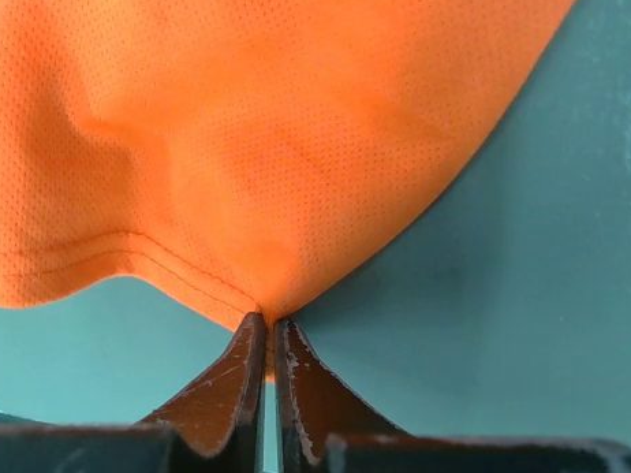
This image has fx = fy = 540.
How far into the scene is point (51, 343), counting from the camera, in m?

About 0.192 meters.

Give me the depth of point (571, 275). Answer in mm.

About 118 millimeters.

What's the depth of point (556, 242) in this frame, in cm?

About 11.6 centimeters.

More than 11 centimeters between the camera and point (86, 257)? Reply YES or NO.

YES.

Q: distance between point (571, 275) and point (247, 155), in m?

About 0.076 meters.

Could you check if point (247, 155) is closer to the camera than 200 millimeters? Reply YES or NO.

YES.

